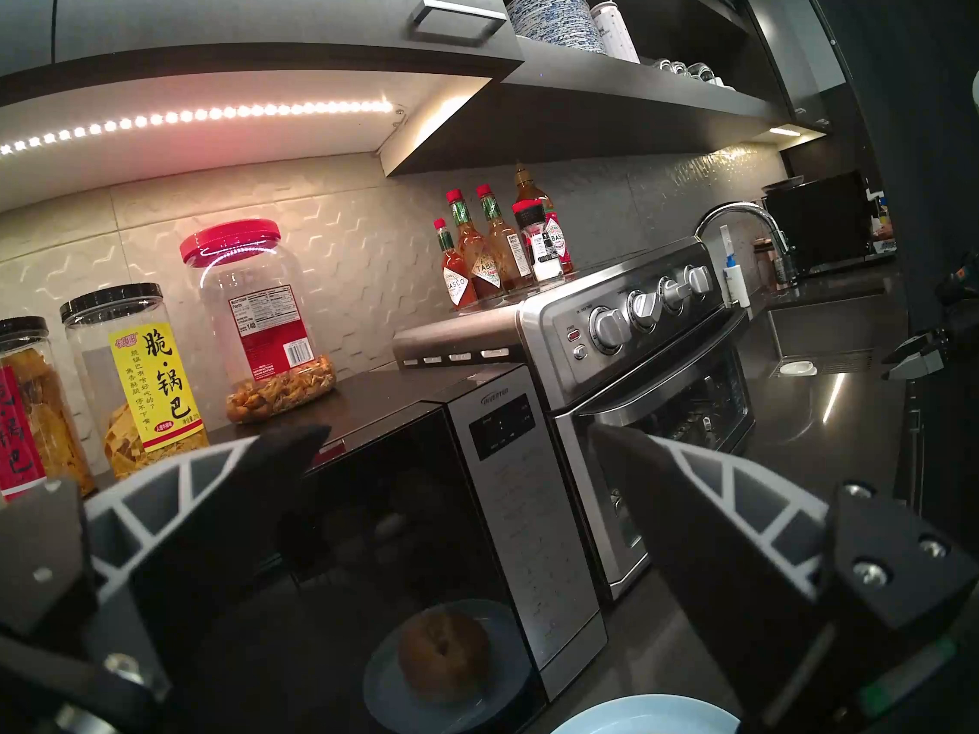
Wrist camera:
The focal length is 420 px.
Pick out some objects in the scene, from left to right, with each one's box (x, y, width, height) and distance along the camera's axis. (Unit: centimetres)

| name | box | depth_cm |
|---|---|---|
| plastic jar with red lid | [180, 219, 156, 204] | 45.9 |
| seasoning bottle | [434, 218, 43, 91] | 60.6 |
| seasoning bottle | [446, 189, 57, 110] | 62.6 |
| seasoning bottle | [477, 184, 57, 108] | 65.6 |
| seasoning bottle | [512, 200, 50, 82] | 59.4 |
| seasoning bottle | [515, 162, 59, 111] | 69.9 |
| white can | [590, 0, 50, 63] | 78.5 |
| silver faucet | [694, 201, 103, 84] | 108.8 |

